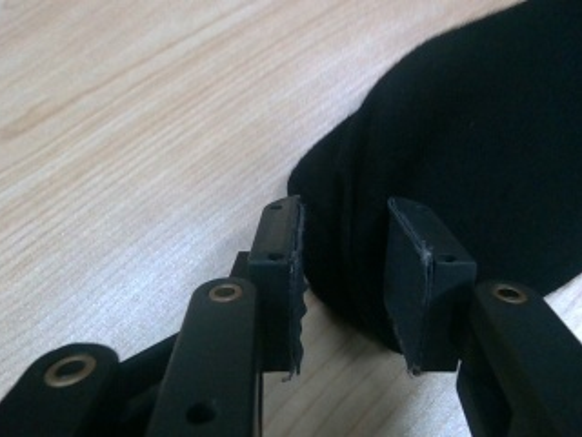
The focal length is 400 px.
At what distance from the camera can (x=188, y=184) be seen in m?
0.13

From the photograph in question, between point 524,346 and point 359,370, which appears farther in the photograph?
point 359,370

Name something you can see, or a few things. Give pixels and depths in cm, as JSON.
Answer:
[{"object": "cloth", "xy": [504, 144], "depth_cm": 10.9}]

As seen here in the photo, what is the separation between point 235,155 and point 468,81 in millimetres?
77

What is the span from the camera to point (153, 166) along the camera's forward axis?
0.14 metres

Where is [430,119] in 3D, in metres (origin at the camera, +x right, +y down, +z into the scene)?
(0.039, -0.028, 0.109)

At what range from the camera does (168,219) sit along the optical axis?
0.419 ft

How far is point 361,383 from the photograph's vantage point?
0.11 meters

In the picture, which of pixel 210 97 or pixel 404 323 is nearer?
pixel 404 323

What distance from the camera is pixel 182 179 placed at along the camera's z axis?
132 millimetres

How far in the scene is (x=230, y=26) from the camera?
0.504 feet

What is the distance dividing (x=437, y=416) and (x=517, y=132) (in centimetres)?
8.2

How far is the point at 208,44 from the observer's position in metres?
0.15

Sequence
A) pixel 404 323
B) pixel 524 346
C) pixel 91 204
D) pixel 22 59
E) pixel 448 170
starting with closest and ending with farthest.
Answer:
pixel 524 346
pixel 404 323
pixel 448 170
pixel 91 204
pixel 22 59

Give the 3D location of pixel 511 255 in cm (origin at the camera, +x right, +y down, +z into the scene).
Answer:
(5.6, 0.9, 9.7)

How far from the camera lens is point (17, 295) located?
0.404ft

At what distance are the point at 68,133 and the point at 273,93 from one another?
7.4 cm

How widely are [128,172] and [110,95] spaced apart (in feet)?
0.11
